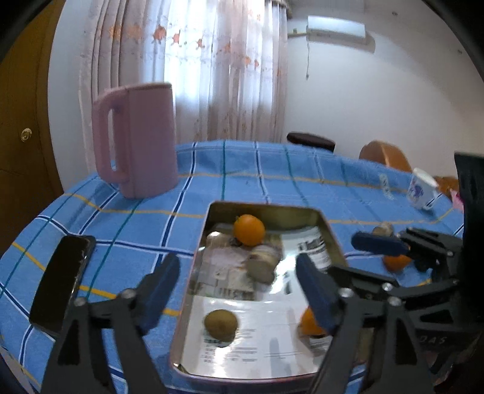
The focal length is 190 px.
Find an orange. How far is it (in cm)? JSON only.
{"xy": [249, 229], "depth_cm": 21.3}
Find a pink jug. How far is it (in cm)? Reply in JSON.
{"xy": [136, 139], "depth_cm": 27.0}
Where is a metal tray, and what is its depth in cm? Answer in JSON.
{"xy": [290, 216], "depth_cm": 24.1}
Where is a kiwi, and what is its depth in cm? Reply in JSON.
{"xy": [220, 323], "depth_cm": 12.4}
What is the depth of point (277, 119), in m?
2.196
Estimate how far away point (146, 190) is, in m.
0.317
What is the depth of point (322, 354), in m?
0.112
